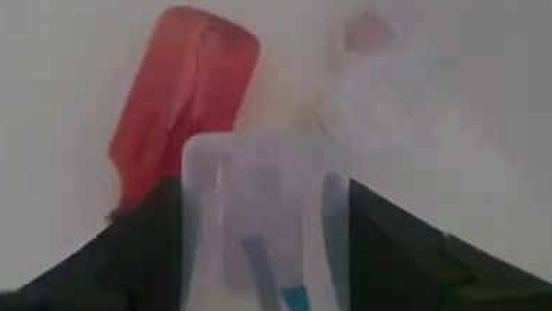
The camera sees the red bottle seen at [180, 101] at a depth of 15.5cm.
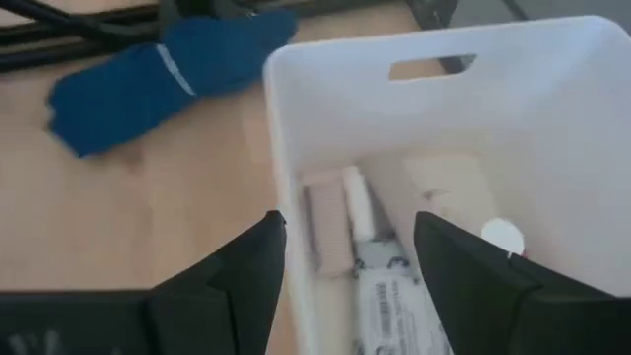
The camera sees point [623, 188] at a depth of 26.8cm.
